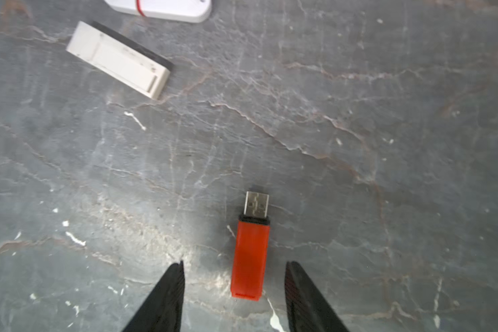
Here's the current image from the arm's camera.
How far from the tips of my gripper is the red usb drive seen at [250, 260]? 1.0 in
